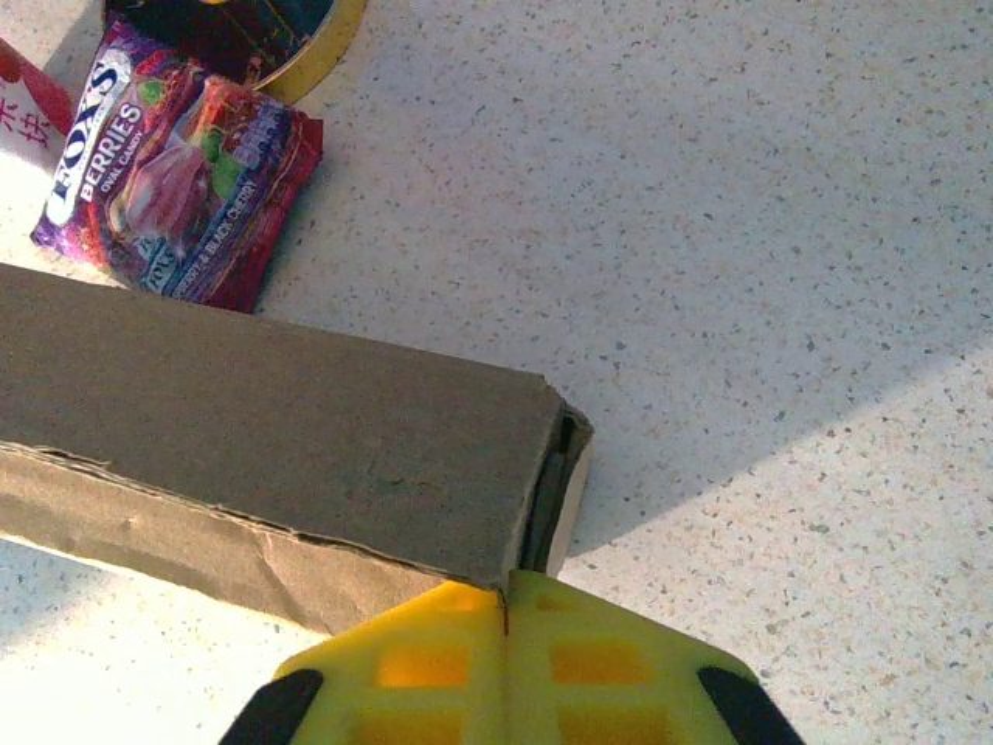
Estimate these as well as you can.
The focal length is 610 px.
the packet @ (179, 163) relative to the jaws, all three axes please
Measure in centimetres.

15 cm left; 4 cm up; 23 cm forward

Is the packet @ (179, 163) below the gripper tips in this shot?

no

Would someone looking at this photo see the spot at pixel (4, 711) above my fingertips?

no

